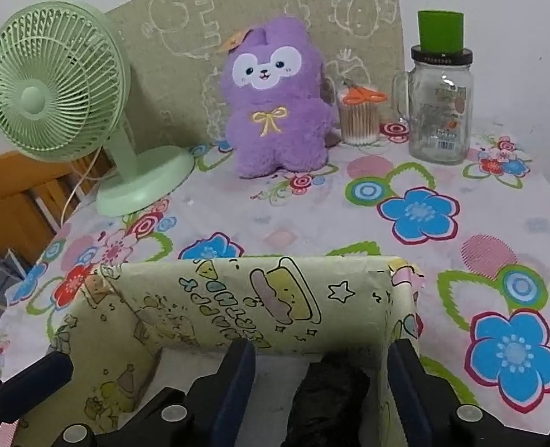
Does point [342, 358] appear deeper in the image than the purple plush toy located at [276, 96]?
No
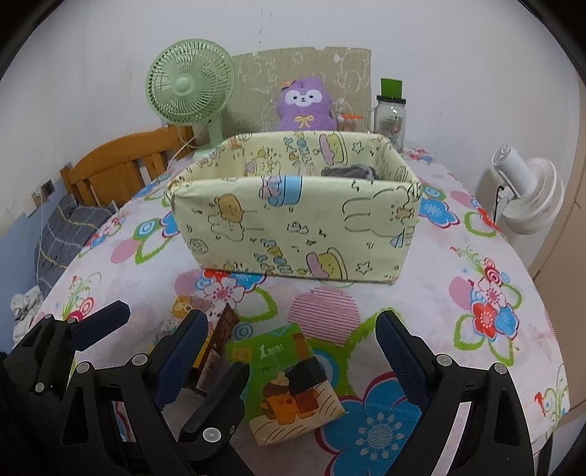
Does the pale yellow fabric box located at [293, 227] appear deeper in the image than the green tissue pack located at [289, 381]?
Yes
